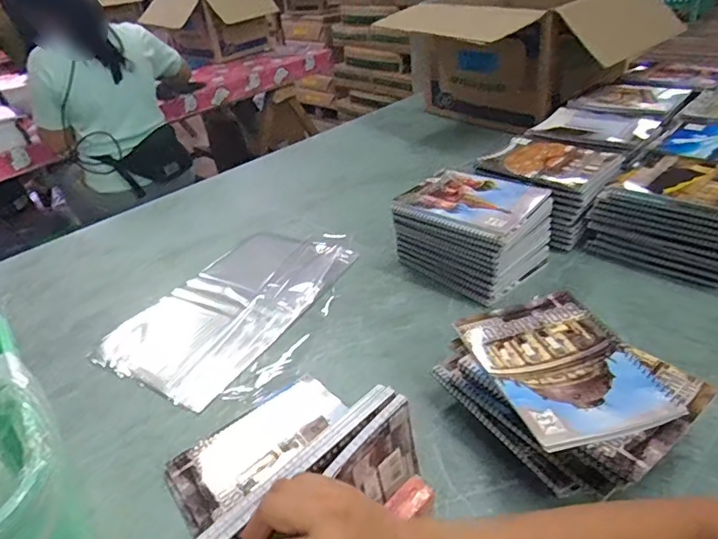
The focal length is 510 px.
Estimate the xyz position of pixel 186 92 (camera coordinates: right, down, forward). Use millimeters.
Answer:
(-779, -802, 2328)

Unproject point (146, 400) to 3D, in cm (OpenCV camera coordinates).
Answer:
(-28.2, 17.4, 68.5)

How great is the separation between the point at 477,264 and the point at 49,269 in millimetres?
798

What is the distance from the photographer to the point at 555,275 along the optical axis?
0.83 metres

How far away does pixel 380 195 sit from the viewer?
1140 mm

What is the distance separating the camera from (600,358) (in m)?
0.54

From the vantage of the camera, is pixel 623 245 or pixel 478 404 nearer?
pixel 478 404

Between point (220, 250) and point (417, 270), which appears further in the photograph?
point (220, 250)

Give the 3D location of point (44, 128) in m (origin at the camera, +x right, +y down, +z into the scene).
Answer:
(-1.002, -0.449, 1.644)

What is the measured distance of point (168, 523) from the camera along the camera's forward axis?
0.53 meters

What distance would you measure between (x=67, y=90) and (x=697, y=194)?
1.67 meters

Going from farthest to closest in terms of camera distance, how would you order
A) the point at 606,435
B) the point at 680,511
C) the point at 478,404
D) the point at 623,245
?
the point at 623,245 → the point at 478,404 → the point at 606,435 → the point at 680,511

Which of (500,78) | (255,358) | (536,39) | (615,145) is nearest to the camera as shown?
(255,358)

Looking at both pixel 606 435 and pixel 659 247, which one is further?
pixel 659 247

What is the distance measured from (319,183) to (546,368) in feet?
2.63

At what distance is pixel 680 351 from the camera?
65.1 centimetres

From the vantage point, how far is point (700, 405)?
1.598 ft

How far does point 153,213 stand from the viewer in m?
1.09

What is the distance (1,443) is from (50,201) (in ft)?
8.01

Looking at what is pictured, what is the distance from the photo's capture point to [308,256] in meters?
0.94

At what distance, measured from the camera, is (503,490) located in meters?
0.53

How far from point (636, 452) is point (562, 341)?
0.14 meters

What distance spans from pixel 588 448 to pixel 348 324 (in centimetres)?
39.9
